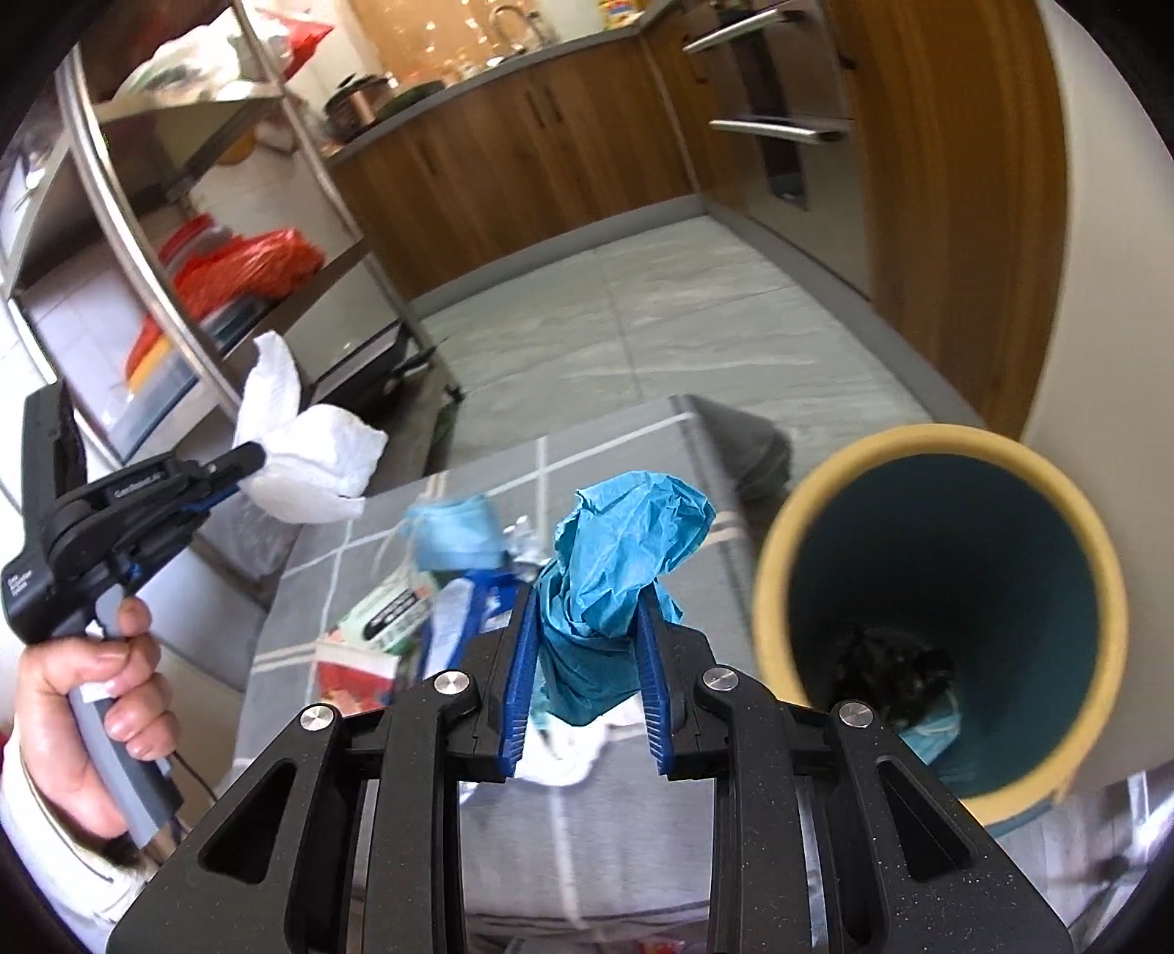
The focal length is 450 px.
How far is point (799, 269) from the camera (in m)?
0.863
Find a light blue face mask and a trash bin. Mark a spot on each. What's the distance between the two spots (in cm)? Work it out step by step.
Light blue face mask: at (454, 534), depth: about 32.6 cm
Trash bin: at (947, 534), depth: about 28.0 cm
Offset across the image: about 39.1 cm
Depth offset = 32.6 - 28.0 = 4.6 cm
Total distance = sqrt(offset across the image^2 + depth offset^2) = sqrt(39.1^2 + 4.6^2) = 39.4 cm
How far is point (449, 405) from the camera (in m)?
1.068
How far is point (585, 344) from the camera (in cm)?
102.9
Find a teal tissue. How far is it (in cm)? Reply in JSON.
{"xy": [629, 528], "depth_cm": 11.0}
